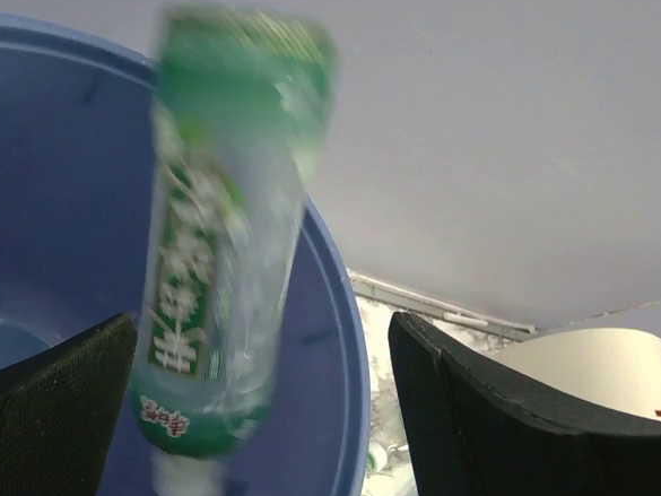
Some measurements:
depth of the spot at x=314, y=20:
0.336 m
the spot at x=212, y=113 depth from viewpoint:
0.147 m
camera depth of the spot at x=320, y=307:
0.248 m
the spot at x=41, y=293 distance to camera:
0.356 m
